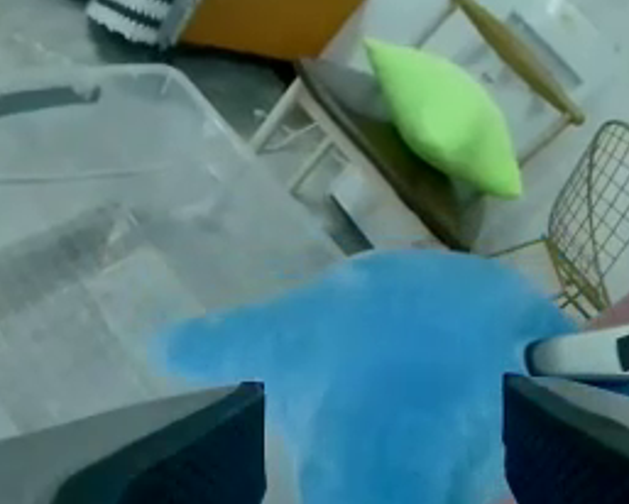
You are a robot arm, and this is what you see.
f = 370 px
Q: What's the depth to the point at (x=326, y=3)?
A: 39.4 inches, roughly.
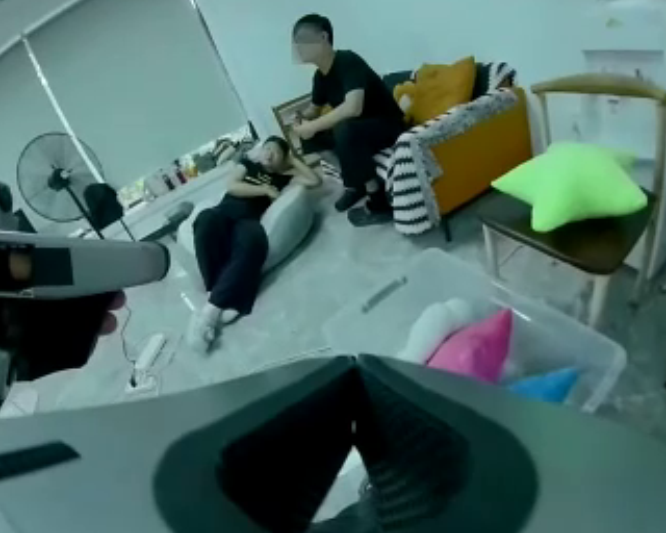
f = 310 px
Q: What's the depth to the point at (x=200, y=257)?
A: 63.1 inches, roughly.
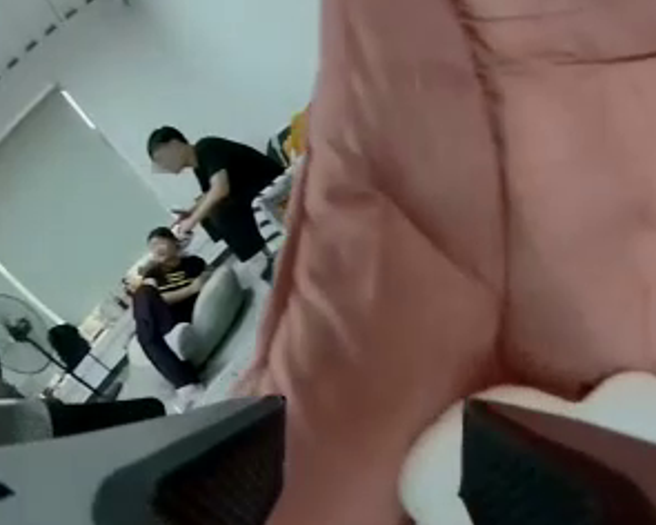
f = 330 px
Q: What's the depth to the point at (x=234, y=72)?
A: 85.3 inches, roughly.
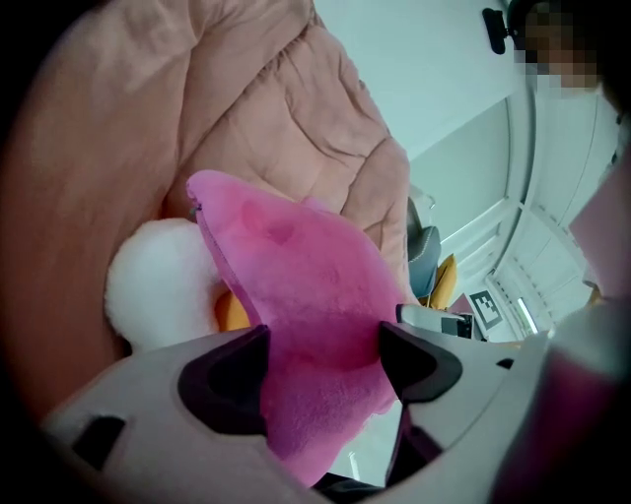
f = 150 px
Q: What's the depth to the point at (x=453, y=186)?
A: 39.0 inches, roughly.
